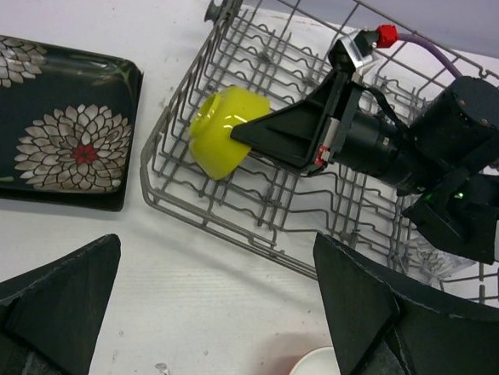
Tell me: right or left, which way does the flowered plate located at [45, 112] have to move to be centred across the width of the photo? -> right
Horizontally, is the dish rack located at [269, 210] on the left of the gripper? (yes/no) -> no
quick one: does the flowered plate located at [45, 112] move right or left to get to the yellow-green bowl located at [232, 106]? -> right
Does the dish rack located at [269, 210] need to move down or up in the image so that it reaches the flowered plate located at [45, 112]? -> up
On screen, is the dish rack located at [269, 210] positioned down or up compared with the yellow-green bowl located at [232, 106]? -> down
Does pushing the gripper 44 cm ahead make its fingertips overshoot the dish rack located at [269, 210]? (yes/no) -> yes
